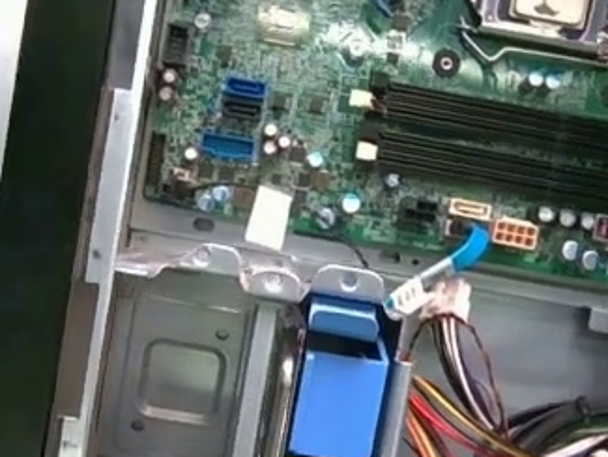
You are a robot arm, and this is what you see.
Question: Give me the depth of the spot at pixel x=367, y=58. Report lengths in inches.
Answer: 13.0

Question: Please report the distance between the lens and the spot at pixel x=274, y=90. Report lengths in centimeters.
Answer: 32.8

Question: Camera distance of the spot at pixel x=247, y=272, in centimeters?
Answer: 18.4

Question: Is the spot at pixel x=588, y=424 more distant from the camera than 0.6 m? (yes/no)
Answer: No.

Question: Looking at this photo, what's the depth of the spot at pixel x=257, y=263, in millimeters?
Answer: 190

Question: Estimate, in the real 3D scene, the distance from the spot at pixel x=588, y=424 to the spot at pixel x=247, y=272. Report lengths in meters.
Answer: 0.178

